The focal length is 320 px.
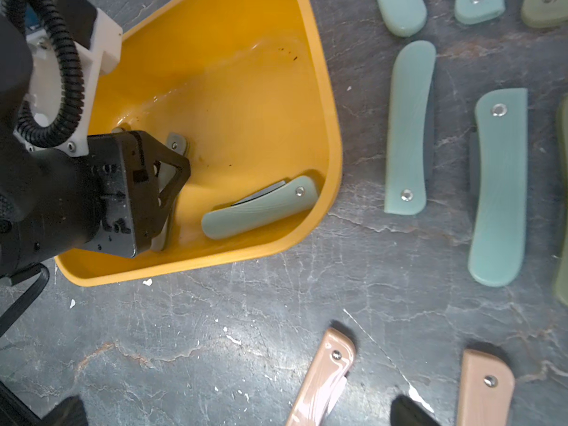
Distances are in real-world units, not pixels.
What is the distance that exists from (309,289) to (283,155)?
0.315 feet

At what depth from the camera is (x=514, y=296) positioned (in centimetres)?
20.0

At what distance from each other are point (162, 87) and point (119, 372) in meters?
0.272

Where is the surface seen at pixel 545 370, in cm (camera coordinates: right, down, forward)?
(13.5, 7.6, 19.5)

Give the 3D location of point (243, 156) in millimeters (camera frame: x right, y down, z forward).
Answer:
(-35, -44, 260)

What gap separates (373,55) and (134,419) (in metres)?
0.365

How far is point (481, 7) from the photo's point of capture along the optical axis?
194mm

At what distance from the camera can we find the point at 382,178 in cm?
22.4

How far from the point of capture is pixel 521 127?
19.0 centimetres

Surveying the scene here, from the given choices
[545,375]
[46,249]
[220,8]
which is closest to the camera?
[46,249]

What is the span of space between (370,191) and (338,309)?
0.080 m

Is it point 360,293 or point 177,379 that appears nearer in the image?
point 360,293

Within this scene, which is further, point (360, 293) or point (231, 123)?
point (231, 123)

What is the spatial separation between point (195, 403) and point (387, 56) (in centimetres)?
29.9

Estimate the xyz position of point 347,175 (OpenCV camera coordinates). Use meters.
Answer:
(0.043, -0.025, 0.233)

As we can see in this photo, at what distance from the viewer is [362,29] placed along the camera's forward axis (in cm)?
22.7

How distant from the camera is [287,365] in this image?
0.816ft

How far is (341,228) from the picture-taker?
235mm

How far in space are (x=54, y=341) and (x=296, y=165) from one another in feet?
1.172

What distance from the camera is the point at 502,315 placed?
202 mm

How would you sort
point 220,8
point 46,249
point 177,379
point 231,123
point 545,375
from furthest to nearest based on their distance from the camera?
point 177,379
point 231,123
point 220,8
point 545,375
point 46,249

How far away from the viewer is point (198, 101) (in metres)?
0.278

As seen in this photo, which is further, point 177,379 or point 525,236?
point 177,379
